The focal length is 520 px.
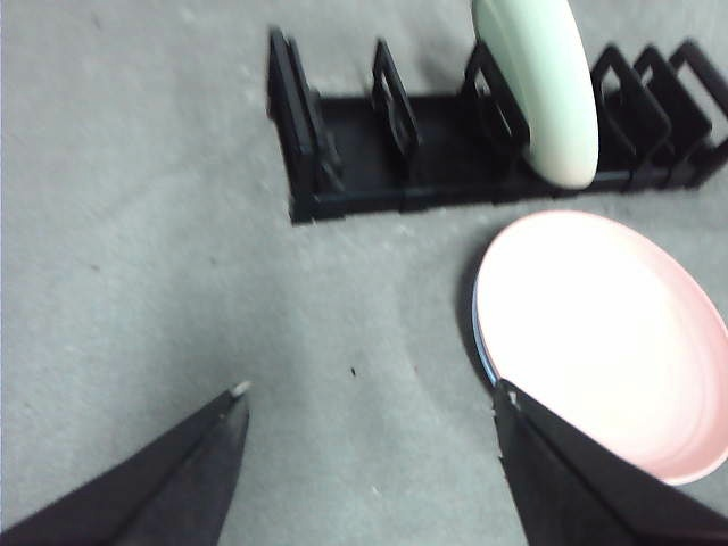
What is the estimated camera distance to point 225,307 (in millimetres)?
341

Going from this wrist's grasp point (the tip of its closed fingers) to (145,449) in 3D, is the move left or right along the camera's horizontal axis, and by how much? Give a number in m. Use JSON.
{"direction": "left", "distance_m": 0.041}

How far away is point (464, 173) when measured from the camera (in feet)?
1.411

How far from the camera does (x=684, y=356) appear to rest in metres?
0.391

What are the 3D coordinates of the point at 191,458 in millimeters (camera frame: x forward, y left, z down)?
(91, 32, 33)

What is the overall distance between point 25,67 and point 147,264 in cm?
21.0

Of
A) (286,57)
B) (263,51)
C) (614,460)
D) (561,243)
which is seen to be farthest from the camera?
(263,51)

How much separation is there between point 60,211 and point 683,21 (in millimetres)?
736

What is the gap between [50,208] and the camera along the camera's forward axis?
1.151ft

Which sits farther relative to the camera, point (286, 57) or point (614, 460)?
point (286, 57)

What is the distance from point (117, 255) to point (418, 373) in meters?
0.214

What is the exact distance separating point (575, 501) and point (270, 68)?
0.381 meters

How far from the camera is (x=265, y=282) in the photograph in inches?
14.02

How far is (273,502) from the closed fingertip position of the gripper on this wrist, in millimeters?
201

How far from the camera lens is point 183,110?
41.9cm

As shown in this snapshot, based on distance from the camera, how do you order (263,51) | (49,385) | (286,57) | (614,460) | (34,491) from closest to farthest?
(614,460) → (34,491) → (49,385) → (286,57) → (263,51)

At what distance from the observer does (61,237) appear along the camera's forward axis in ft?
1.122

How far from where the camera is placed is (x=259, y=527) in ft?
0.925

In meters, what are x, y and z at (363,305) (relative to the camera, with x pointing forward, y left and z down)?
(0.363, 0.006, 0.022)

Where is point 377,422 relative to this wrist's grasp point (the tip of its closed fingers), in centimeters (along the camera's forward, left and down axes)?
(20.0, -0.2, 6.4)

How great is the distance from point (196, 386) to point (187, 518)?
0.769 ft

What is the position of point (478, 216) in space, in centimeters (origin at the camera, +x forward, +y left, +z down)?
(42.8, -8.8, -4.7)

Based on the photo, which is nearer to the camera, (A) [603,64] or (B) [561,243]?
(B) [561,243]

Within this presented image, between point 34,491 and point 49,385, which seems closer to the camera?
point 34,491

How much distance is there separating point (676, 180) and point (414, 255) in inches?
10.81

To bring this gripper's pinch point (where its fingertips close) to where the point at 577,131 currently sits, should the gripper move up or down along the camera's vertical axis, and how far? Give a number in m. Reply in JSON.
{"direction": "up", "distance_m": 0.117}

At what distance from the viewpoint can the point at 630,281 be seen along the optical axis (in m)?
0.415
